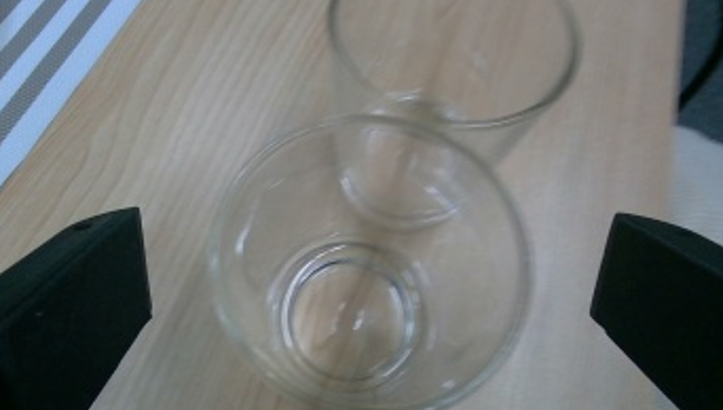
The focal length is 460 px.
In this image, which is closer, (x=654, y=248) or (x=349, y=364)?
(x=654, y=248)

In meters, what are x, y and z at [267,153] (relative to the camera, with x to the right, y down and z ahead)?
(-0.043, -0.023, 0.205)

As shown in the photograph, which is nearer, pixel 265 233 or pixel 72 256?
pixel 72 256

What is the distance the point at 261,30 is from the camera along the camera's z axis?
0.238 metres

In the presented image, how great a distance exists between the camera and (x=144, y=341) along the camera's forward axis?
0.555 ft

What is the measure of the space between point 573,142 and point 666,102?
5.7 centimetres

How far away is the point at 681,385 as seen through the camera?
0.078 metres

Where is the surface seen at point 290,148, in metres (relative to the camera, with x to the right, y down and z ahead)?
(-0.032, -0.025, 0.203)

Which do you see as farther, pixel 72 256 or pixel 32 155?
pixel 32 155

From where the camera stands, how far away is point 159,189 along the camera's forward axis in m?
0.196

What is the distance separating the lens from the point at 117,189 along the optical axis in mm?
194

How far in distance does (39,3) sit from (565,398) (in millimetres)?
315

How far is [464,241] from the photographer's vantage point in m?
0.190

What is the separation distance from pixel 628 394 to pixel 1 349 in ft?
0.651

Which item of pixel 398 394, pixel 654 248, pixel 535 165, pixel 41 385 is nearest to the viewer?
pixel 41 385

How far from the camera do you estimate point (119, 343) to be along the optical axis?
0.078 m

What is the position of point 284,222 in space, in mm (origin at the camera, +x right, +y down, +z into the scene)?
(-33, 8, 192)

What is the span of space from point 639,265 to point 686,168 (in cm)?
19.1

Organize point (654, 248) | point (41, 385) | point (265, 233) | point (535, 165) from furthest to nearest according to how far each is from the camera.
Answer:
point (535, 165)
point (265, 233)
point (654, 248)
point (41, 385)

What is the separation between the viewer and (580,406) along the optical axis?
0.174 metres

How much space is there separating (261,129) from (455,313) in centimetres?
11.9

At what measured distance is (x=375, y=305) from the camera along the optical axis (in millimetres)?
182

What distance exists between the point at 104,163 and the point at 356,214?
11.6 cm
